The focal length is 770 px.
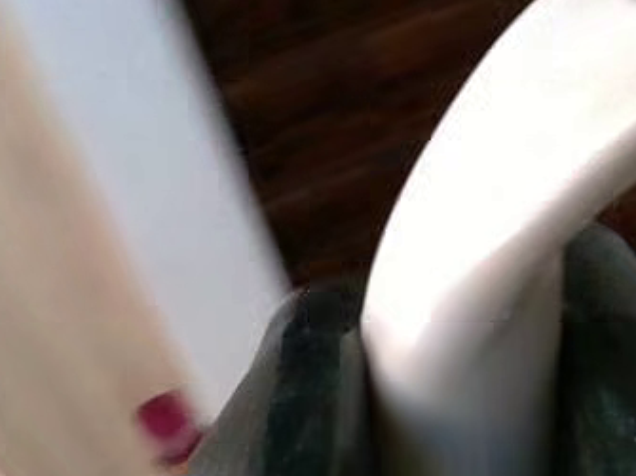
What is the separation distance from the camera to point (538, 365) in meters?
0.065

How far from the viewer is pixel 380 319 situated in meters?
0.069

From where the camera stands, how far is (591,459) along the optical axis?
58mm

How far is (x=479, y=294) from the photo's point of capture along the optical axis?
6.0 centimetres

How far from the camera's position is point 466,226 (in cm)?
6.1

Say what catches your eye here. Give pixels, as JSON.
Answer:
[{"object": "white looped handle", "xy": [616, 63]}]

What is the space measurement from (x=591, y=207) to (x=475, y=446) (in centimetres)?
2.5

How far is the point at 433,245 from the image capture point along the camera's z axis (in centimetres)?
6.4

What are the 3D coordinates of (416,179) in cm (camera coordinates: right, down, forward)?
(0.9, -0.5, 7.1)

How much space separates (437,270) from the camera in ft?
0.206

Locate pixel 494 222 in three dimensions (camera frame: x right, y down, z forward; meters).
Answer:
(0.014, -0.001, 0.059)

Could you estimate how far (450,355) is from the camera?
63 millimetres
